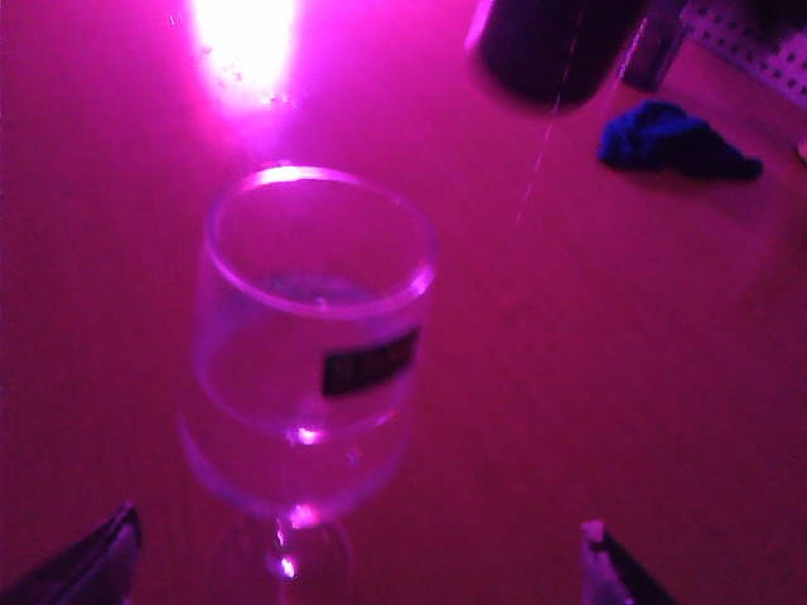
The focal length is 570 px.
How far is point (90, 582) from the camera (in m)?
0.077
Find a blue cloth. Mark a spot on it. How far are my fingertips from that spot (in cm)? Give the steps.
Where the fingertips would meet: at (358, 533), depth ~ 9.5 cm
Blue cloth: at (675, 140), depth ~ 68.4 cm
Ahead = object depth - fingertip depth = 68.4 - 9.5 = 58.9 cm
Right of the fingertips ~ 31.9 cm
Down from the fingertips ~ -23.2 cm
Straight-line distance = sqrt(ahead**2 + right**2 + down**2) = sqrt(58.9**2 + 31.9**2 + (-23.2)**2) = 70.9 cm
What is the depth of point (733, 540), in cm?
35.2
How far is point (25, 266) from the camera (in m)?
0.404
